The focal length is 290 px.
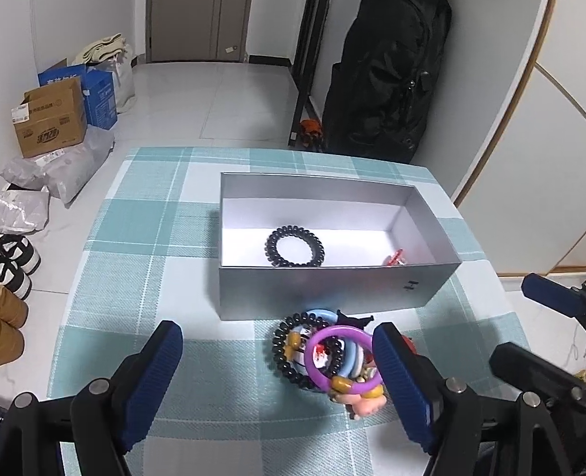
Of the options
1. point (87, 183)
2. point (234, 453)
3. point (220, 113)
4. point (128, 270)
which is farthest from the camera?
point (220, 113)

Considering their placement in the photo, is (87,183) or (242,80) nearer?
(87,183)

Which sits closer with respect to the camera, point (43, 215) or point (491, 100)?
point (491, 100)

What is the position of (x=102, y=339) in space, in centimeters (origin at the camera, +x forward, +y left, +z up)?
(16.7, 13.5, -7.2)

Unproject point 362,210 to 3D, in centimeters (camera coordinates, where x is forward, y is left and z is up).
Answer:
(27.6, -6.7, 2.7)

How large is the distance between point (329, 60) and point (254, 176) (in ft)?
3.805

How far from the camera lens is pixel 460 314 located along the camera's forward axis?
0.243 m

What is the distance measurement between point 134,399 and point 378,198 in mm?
254

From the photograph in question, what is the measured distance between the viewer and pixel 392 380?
0.086 metres

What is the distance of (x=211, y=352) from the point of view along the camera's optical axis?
0.183 meters

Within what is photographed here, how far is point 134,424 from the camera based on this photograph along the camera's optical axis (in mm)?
57

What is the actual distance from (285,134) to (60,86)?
3.239 feet

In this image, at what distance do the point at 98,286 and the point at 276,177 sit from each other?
0.560 feet

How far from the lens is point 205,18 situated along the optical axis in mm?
1763

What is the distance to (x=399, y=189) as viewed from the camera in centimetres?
26.3

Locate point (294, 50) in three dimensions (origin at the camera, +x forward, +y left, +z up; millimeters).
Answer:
(2073, -32, 1566)

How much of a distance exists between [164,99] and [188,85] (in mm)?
278

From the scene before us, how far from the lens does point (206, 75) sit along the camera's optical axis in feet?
5.839

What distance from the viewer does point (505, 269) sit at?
74.1 centimetres

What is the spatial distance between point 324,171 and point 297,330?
0.228m

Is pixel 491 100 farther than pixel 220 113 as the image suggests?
No

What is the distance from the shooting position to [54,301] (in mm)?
554

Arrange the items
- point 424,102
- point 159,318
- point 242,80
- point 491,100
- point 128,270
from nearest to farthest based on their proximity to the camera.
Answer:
point 159,318, point 128,270, point 491,100, point 424,102, point 242,80
